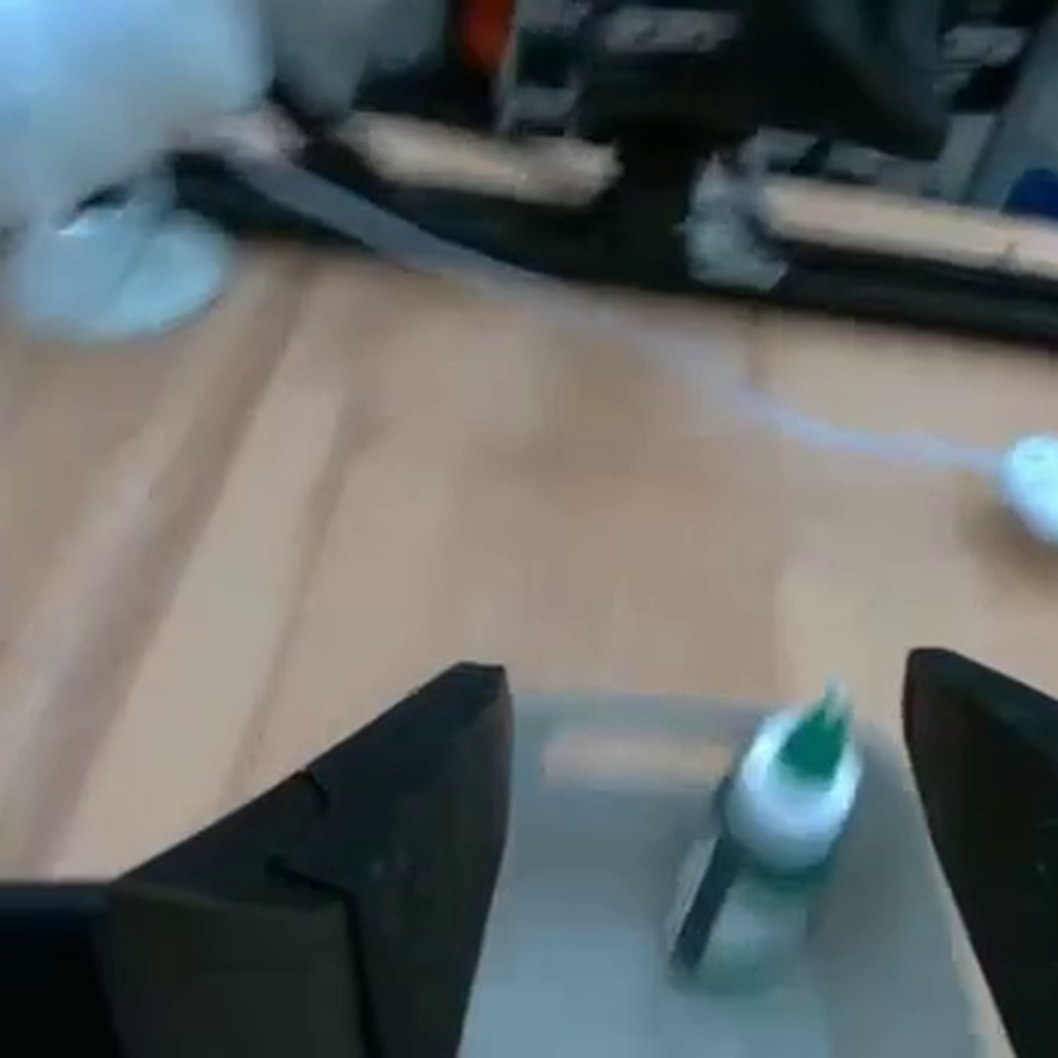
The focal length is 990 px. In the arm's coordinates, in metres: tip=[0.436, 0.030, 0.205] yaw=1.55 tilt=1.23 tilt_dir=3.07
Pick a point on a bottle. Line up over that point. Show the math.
Bottle: at (762, 826)
Where the gripper would land: below the image
Gap right in the image ~ 0.041 m
Gap up in the image ~ 0.058 m
Image right, in the arm's axes = (cos(yaw), sin(yaw)) = (cos(1.55), sin(1.55)) = (0.021, 1.000)
Image up, in the arm's axes = (-sin(yaw), cos(yaw)) = (-1.000, 0.021)
Move = gap right * image right + gap up * image up = 0.041 * (0.021, 1.000) + 0.058 * (-1.000, 0.021) = (-0.057, 0.042) m
Target = tip + move = (0.436, 0.030) + (-0.057, 0.042) = (0.379, 0.072) m
Length of the move = sqrt((-0.057)**2 + 0.042**2) = 0.071 m
Lined up already (within 0.02 m)? 0.071 >= 0.02, so no
